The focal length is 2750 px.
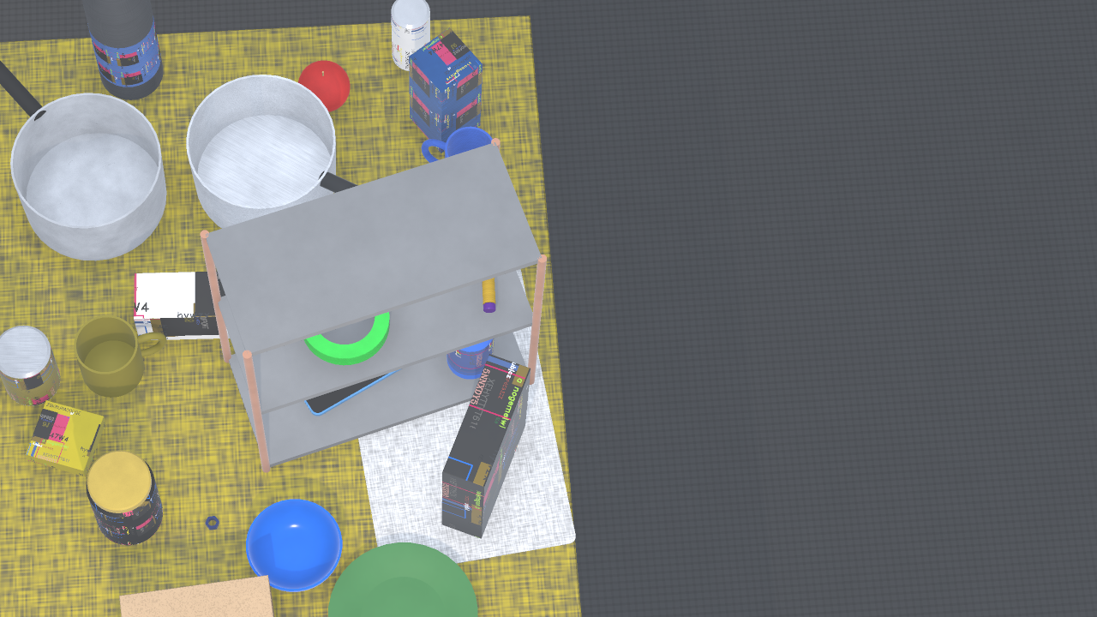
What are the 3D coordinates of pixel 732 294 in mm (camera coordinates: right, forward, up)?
(310, 4641, 24)

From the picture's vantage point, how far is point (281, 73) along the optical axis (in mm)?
3863

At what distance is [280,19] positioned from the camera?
4.80 meters

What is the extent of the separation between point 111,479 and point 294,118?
62.6 centimetres

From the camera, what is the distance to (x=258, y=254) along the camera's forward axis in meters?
3.31

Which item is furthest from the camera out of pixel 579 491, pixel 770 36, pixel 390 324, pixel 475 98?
pixel 770 36

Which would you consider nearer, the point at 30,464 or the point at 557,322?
the point at 30,464

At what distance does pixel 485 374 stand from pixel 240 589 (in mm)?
411

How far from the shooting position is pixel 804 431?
14.936 feet

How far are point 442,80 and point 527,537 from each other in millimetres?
616

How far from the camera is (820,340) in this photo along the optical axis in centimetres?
461.5

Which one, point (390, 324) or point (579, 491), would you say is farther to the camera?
point (579, 491)

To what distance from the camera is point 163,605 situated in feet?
11.36

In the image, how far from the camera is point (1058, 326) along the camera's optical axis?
4.64 meters

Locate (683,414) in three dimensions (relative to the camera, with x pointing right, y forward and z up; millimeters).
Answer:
(223, 4556, -175)

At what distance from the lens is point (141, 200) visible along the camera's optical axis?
3.78 meters

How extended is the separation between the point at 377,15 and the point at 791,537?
3.849ft
